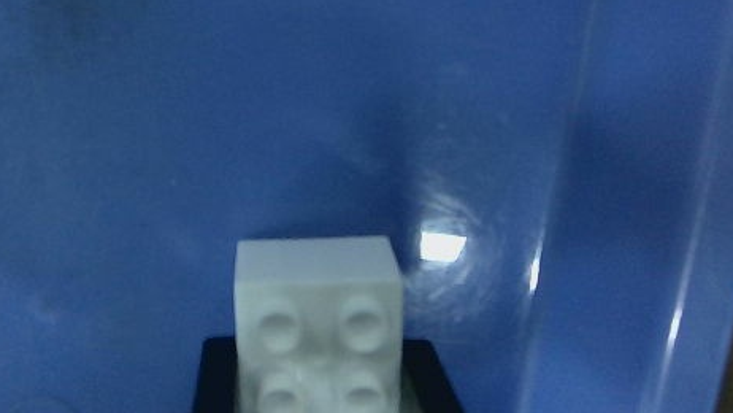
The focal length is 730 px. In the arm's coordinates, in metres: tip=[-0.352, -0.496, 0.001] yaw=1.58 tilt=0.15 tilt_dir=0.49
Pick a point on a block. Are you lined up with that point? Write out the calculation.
Block: at (318, 301)
Where the gripper would land: (324, 376)
Error right in the picture ≈ -0.004 m
Error up in the picture ≈ 0.027 m
Picture right, in the arm's axes = (cos(yaw), sin(yaw)) = (cos(1.58), sin(1.58)) = (-0.009, 1.000)
Picture up, in the arm's axes = (-sin(yaw), cos(yaw)) = (-1.000, -0.009)
Move = error right · picture right + error up · picture up = -0.004 · (-0.009, 1.000) + 0.027 · (-1.000, -0.009) = (-0.027, -0.004) m
New position = tip + move = (-0.352, -0.496) + (-0.027, -0.004) = (-0.379, -0.500) m
Distance to move = √((-0.027)² + (-0.004)²) = 0.027 m
Lined up (within 0.02 m)? 0.027 ≥ 0.02, so no
